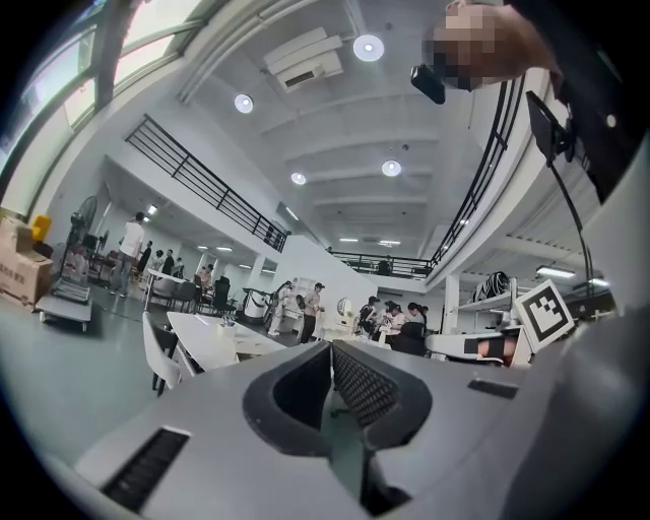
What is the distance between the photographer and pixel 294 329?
4.759 meters

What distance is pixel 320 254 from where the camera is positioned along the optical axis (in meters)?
5.240

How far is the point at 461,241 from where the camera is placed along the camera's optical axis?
220.5cm

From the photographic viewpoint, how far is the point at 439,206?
5.177 m

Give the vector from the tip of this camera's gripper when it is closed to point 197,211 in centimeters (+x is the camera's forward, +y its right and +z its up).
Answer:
(289.8, -325.1, 131.1)

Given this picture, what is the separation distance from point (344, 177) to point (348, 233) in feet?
12.302

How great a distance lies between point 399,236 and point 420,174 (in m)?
3.862

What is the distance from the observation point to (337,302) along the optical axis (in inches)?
177.18

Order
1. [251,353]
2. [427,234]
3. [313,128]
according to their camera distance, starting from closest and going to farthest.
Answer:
[251,353]
[313,128]
[427,234]

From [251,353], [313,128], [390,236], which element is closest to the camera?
[251,353]

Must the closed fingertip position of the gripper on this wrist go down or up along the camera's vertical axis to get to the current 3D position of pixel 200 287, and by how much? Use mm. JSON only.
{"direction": "down", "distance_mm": 524}

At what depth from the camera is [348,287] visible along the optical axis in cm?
454.5

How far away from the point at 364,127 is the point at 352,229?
5.234 m

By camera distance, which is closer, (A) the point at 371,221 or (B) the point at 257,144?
(B) the point at 257,144

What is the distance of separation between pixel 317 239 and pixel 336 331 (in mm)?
5817

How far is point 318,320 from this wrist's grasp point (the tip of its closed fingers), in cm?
468.5

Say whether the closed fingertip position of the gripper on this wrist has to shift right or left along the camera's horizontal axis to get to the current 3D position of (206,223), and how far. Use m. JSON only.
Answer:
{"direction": "left", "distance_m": 3.189}

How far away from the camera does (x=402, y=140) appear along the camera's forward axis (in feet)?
11.620

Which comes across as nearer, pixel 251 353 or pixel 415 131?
pixel 251 353

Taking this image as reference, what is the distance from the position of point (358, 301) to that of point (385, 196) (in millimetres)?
4320

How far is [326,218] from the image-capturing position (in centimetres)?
811.0

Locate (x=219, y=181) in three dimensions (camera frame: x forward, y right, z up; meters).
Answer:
(3.408, -2.993, 2.243)

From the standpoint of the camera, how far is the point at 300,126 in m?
3.810

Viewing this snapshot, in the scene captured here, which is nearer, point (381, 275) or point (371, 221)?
point (381, 275)

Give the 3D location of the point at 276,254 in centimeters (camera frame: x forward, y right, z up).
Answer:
(576.6, -200.9, 30.8)

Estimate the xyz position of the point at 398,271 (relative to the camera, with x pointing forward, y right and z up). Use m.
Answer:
(6.073, 2.946, -0.394)

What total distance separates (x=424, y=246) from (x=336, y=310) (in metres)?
5.714
